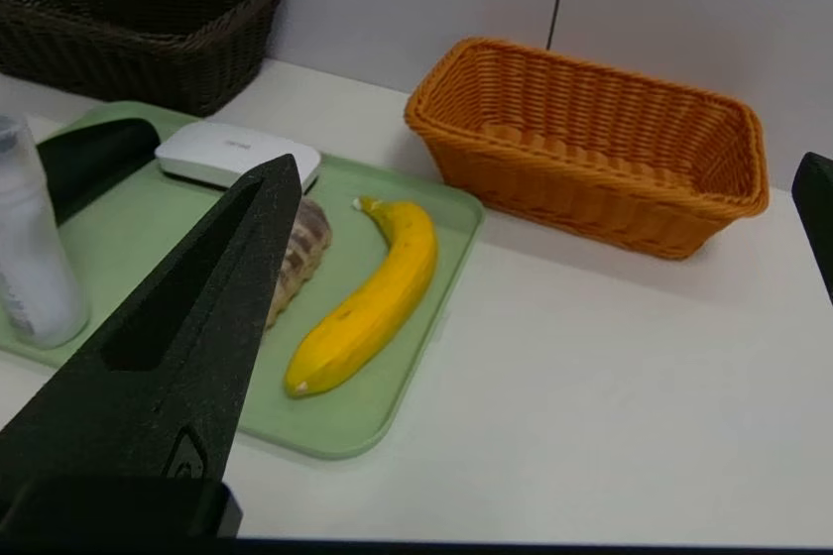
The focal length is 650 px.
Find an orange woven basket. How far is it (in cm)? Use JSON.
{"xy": [609, 152], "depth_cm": 64.1}
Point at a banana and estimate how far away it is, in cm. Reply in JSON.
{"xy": [353, 333], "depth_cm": 39.5}
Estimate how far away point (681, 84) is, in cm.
60.3
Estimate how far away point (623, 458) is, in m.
0.390
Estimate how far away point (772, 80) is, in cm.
59.9
